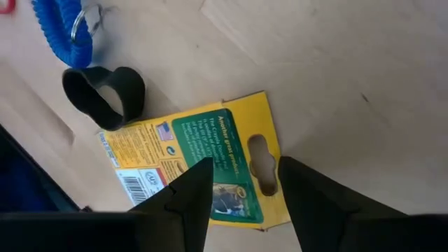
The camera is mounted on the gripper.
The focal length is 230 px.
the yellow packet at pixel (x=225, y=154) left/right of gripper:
Left.
